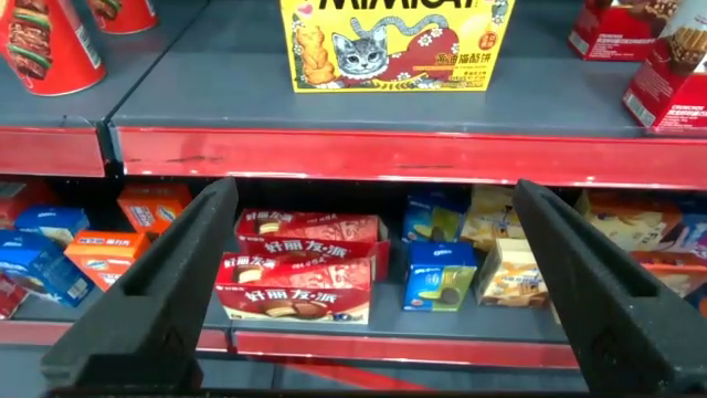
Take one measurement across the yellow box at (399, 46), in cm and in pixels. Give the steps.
Physical size ≈ 17.3 cm
Endpoints: (287, 46), (499, 46)
Size in the image = 499 - 287 = 212 px
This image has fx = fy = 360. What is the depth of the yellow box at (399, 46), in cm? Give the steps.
Distance = focal length * physical size / size in the image = 360 * 17.3 / 212 = 29.4 cm
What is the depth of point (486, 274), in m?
0.61
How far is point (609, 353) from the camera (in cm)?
7.9
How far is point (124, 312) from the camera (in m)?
0.07
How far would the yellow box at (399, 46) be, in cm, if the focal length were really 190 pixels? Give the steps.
Distance = focal length * physical size / size in the image = 190 * 17.3 / 212 = 15.5 cm
